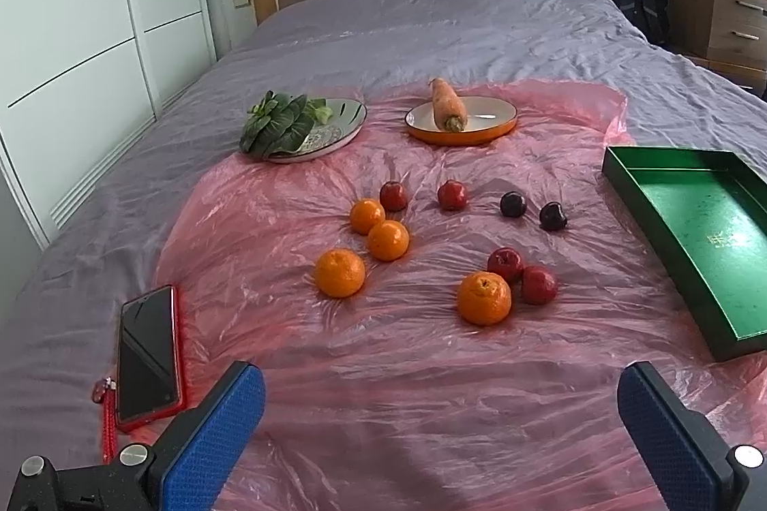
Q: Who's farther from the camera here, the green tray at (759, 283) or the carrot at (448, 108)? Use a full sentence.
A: Comparing the carrot at (448, 108) and the green tray at (759, 283), the more distant object is the carrot.
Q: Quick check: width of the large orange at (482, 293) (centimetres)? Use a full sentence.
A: Edge to edge, the large orange at (482, 293) spans 4.2 cm.
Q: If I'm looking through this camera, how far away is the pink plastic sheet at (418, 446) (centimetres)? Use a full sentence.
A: Measured from the camera, the pink plastic sheet at (418, 446) is 24.8 cm away.
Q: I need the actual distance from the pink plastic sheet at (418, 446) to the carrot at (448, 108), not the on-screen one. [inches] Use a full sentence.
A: The Euclidean distance from the pink plastic sheet at (418, 446) to the carrot at (448, 108) measures 18.1 in.
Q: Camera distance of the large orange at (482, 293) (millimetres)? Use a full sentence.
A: The z-distance from the camera to the large orange at (482, 293) is 326 mm.
